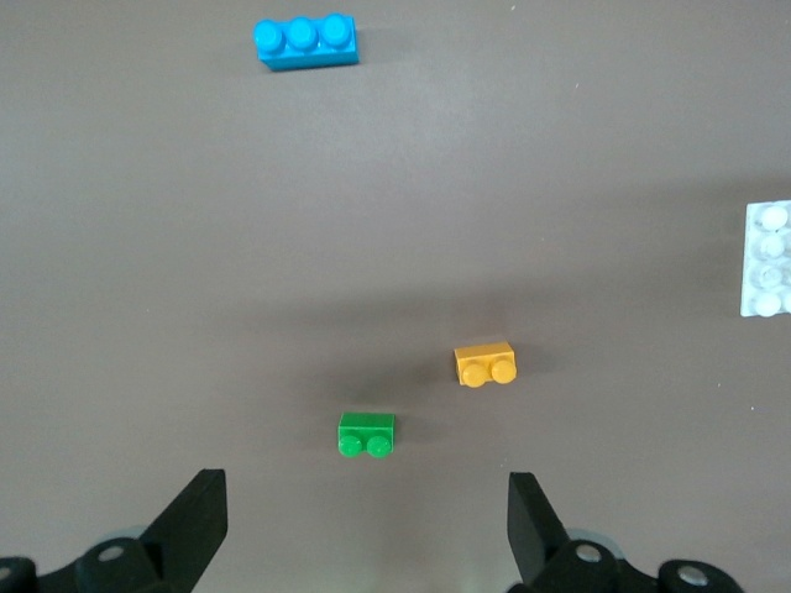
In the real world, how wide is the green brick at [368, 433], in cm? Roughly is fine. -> 4
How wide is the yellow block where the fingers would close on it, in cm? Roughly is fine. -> 4
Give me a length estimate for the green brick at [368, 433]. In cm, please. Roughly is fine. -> 6
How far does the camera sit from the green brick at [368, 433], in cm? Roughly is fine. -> 54
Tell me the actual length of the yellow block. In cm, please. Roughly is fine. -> 6
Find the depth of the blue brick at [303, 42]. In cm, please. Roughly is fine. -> 44
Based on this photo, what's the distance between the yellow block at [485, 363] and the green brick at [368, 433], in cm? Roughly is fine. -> 15
